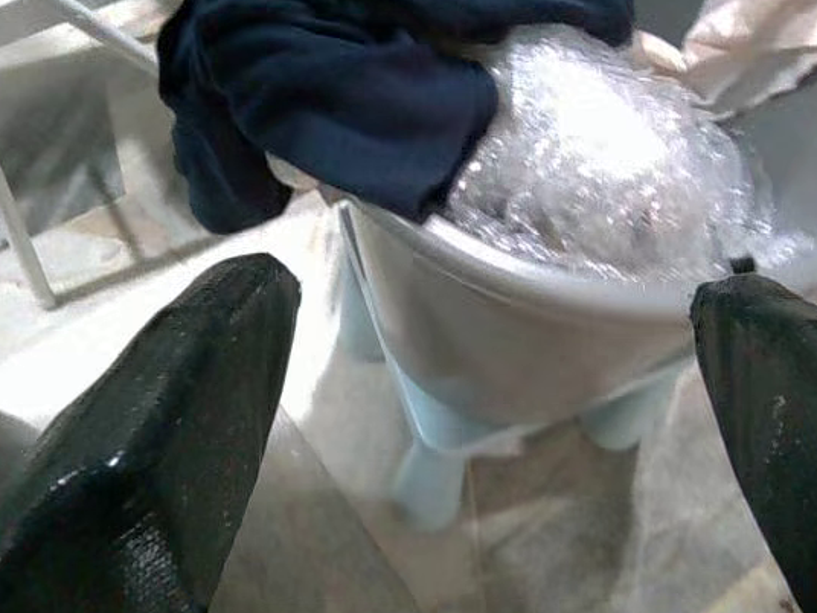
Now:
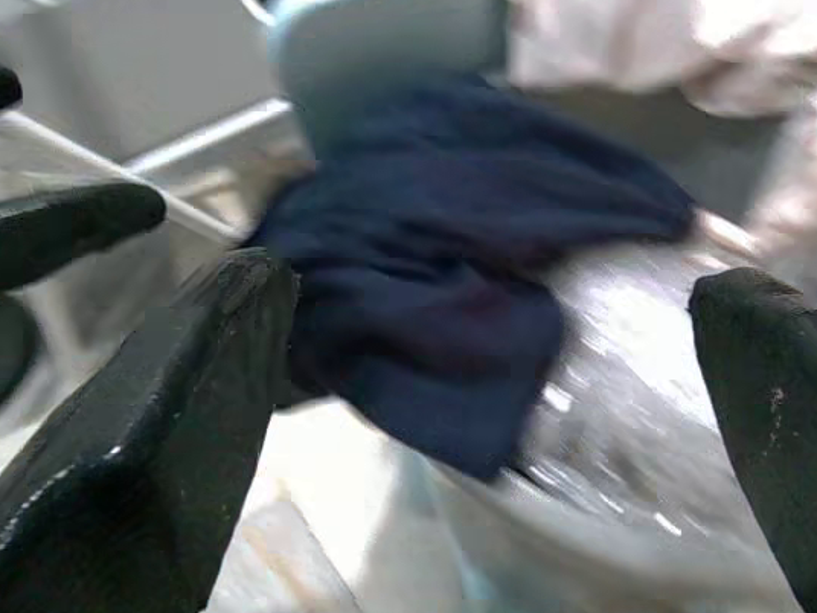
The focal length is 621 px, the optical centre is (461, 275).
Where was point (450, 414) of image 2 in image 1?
[380, 165]
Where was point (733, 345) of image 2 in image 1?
on the gripper
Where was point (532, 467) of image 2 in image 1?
[460, 219]
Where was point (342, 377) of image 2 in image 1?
[273, 130]
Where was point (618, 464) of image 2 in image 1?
[538, 221]
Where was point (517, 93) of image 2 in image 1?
out of view
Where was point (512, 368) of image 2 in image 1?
[442, 127]
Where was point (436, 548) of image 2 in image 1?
[378, 390]
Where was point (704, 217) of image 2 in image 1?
[643, 36]
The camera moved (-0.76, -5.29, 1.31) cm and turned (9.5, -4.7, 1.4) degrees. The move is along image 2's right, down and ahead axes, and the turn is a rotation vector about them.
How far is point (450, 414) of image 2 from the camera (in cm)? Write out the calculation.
Match in image 1: (380, 165)
Lens distortion: small
With the camera's turn undone = (380, 165) rotated by (-9.5, 4.7, -1.4) degrees = (431, 271)
Shift in y = 271 - 414 = -143 px
Pixels from centre = 271 - 275 = -4 px
Depth = (focal length * move down - pixels from centre * move ahead) / shift = (621 * (-5.29) - (-4) * 1.31) / (-143) = (-3285.09 - (-5.24)) / (-143) = -3279.85 / (-143) = 22.9 cm
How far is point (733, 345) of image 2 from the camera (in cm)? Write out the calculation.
Match in image 1: it moves with the camera, so can't triangulate
Estimated depth ≈ 8.8 cm
